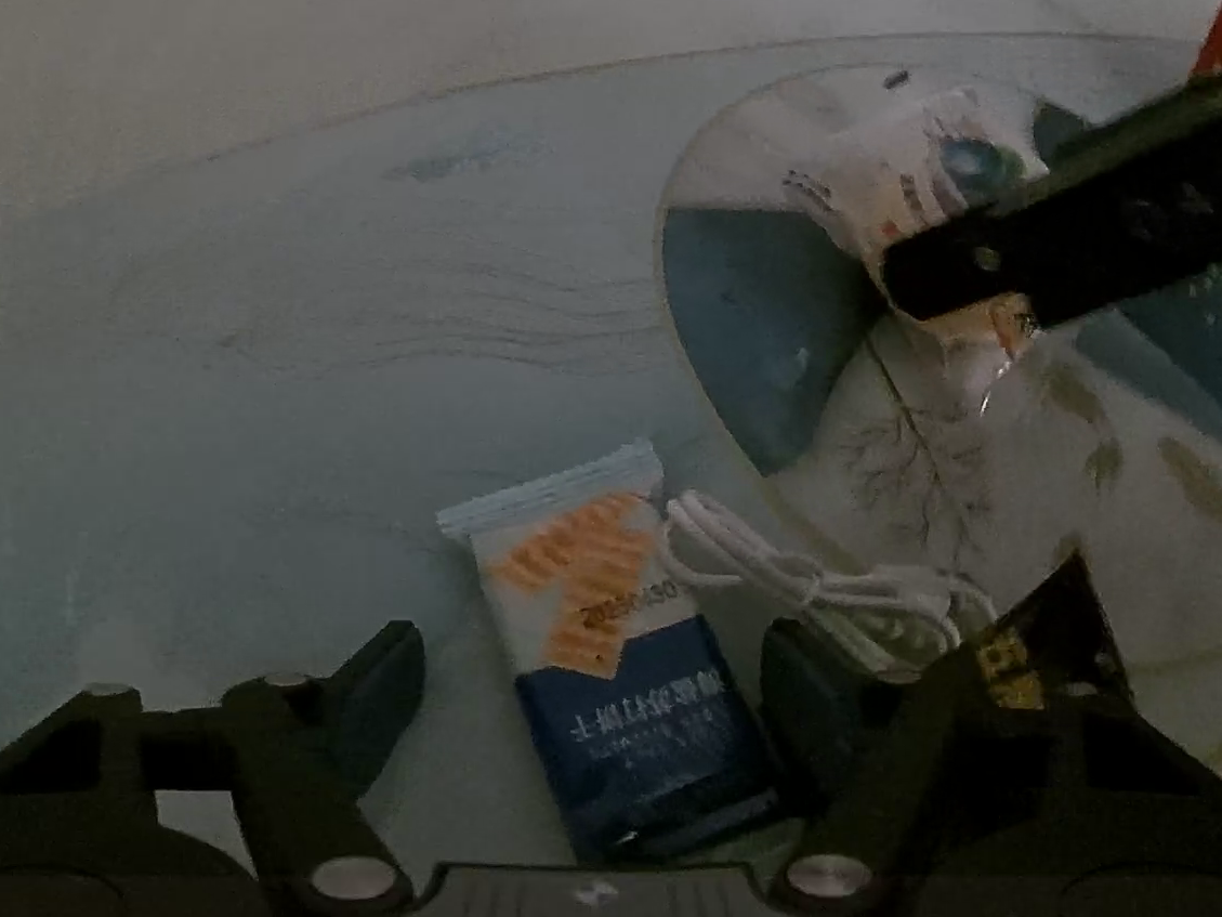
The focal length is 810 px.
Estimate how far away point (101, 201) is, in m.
0.25
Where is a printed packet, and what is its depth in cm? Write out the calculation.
Pixel: (645, 733)
Opposite edges: (518, 699), (709, 628)
Span in pixels = sqrt((709 - 518)^2 + (699 - 628)^2) = 204 px
Actual span: about 4.0 cm
Depth = focal length * actual span / span in pixels = 810 * 4.0 / 204 = 15.9 cm
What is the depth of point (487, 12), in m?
0.31
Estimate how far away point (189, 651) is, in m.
0.17
